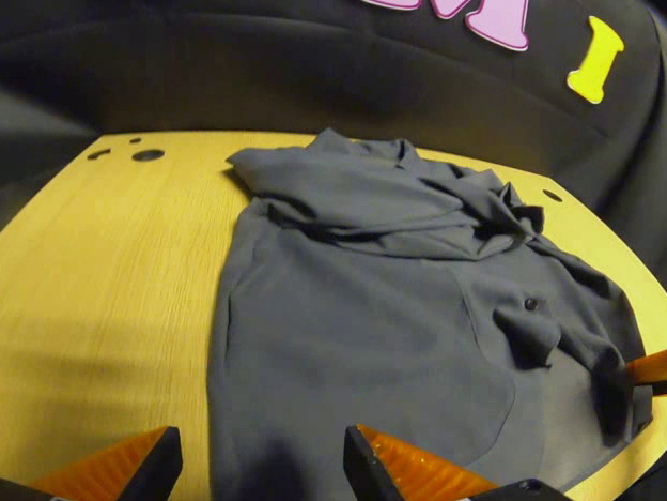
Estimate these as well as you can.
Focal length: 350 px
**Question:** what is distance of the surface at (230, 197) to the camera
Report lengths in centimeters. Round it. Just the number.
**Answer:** 39

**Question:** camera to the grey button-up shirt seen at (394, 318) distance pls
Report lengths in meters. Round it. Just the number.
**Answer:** 0.27

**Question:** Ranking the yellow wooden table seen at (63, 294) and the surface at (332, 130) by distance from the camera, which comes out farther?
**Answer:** surface at (332, 130)

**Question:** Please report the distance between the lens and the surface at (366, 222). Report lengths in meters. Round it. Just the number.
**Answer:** 0.32

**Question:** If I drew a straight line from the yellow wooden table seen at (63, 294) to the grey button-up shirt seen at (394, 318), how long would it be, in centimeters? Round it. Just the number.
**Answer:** 28

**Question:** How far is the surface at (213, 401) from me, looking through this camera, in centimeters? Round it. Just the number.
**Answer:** 18

